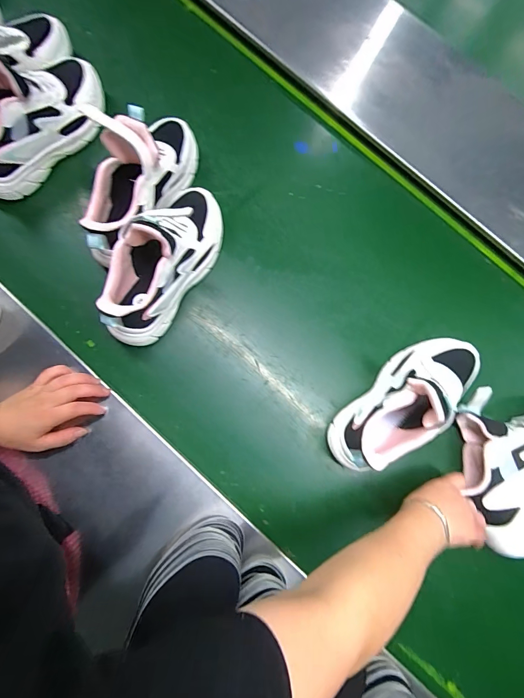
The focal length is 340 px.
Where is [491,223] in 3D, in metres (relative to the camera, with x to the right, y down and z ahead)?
(0.365, -0.200, 0.543)

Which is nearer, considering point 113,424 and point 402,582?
point 402,582

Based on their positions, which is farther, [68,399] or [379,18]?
[379,18]

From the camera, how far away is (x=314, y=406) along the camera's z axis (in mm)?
500

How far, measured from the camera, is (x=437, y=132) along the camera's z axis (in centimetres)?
55.9

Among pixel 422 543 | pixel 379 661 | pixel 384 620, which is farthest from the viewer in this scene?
pixel 379 661

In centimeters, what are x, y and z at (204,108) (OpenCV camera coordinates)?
(-9.8, -40.7, 57.7)

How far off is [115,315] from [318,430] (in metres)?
0.31

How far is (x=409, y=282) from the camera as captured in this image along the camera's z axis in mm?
540

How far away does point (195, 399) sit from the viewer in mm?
495

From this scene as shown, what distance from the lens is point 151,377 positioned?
19.57 inches

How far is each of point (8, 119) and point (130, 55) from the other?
26.0cm

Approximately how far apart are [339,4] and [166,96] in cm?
32.6

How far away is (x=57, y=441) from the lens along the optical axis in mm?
422

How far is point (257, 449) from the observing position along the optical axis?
0.49 meters

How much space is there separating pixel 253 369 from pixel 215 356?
0.06 m

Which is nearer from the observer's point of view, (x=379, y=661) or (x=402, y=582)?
(x=402, y=582)

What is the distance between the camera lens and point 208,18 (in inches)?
22.77

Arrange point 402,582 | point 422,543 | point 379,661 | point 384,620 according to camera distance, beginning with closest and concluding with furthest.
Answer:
point 384,620
point 402,582
point 422,543
point 379,661

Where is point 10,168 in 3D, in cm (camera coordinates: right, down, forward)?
(-35.2, -25.4, 47.8)

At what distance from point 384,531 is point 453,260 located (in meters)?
0.42

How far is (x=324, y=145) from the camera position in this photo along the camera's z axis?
22.26 inches

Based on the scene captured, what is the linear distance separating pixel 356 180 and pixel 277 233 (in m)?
0.16
